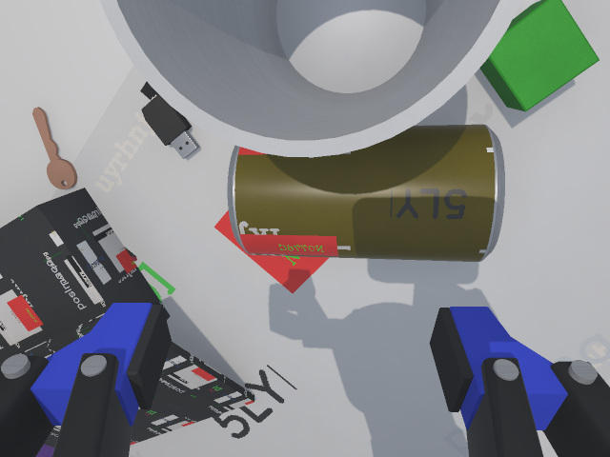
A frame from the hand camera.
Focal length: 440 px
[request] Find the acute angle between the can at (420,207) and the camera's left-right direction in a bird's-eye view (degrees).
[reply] 2°
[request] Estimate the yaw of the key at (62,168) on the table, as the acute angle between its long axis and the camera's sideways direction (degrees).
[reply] 69°
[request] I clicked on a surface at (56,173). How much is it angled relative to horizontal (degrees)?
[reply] 0°
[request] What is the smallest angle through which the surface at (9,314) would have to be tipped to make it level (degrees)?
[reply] 0°
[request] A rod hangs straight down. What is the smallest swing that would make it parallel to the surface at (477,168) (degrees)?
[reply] 58°
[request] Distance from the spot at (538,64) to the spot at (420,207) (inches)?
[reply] 3.2 inches
